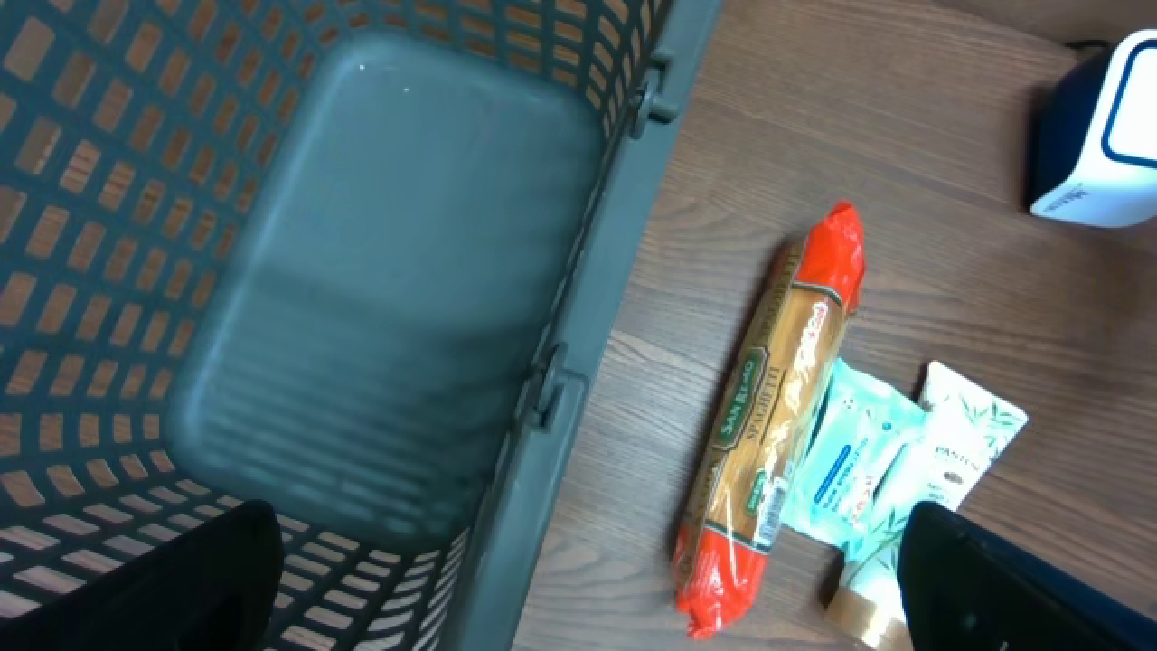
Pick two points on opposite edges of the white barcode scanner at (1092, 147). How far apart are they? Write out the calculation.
Real size ≈ 12.9 cm
Edge pixels: (1092, 58), (1092, 225)
Apparent size = 225 − 58 = 167 px
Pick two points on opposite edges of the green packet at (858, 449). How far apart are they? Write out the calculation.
Real size ≈ 12.4 cm
Edge pixels: (825, 541), (884, 381)
Apparent size = √((884 − 825)² + (541 − 381)²) = 171 px
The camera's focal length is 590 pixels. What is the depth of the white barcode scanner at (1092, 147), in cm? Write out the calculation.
Distance = focal length × real size / apparent size = 590 × 12.9 / 167 = 45.6 cm
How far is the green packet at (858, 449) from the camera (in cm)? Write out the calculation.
Distance = focal length × real size / apparent size = 590 × 12.4 / 171 = 42.8 cm
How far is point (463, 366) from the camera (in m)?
0.43
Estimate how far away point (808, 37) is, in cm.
50.6
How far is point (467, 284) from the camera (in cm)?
43.4
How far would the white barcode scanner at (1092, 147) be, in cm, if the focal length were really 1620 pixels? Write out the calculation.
Distance = focal length × real size / apparent size = 1620 × 12.9 / 167 = 125.1 cm
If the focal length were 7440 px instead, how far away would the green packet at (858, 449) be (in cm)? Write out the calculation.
Distance = focal length × real size / apparent size = 7440 × 12.4 / 171 = 539.5 cm
